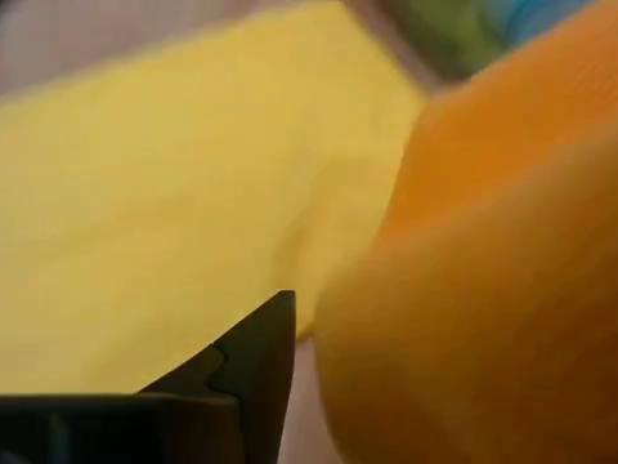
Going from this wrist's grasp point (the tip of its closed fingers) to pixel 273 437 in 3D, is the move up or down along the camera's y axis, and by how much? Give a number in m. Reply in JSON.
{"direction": "down", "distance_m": 0.020}

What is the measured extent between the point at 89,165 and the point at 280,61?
0.127m

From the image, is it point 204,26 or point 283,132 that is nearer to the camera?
point 283,132

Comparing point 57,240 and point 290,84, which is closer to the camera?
point 57,240

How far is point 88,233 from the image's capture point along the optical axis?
0.206m

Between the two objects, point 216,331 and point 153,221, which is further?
point 153,221

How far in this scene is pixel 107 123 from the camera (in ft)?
0.782

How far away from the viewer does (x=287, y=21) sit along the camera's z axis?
27.9cm

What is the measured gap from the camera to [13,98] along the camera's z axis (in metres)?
0.245

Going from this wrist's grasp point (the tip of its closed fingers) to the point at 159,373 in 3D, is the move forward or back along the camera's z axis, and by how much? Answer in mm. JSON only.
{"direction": "forward", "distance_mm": 67}

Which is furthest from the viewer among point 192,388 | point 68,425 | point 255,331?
point 255,331

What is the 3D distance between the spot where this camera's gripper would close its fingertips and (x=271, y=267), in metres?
0.097

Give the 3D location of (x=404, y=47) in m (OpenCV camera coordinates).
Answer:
(0.066, -0.127, 0.285)

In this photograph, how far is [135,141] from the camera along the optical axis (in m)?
0.233

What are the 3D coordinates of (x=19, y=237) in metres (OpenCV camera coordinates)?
(-0.137, 0.003, 0.203)

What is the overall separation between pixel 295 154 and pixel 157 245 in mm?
86

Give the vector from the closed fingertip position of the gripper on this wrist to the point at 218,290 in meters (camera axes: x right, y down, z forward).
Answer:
(-0.056, 0.008, 0.086)

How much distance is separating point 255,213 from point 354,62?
0.395ft

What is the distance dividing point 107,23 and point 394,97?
0.199 metres

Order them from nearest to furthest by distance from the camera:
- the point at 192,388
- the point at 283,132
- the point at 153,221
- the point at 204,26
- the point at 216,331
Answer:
the point at 192,388 → the point at 216,331 → the point at 153,221 → the point at 283,132 → the point at 204,26

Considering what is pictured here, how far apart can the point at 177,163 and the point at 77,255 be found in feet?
0.220

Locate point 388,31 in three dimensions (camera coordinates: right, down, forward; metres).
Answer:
(0.056, -0.142, 0.294)

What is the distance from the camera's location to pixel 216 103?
246 mm

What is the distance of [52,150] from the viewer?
22.8 cm

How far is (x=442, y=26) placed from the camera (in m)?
0.252

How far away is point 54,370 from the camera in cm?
17.4

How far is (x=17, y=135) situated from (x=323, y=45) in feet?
0.605
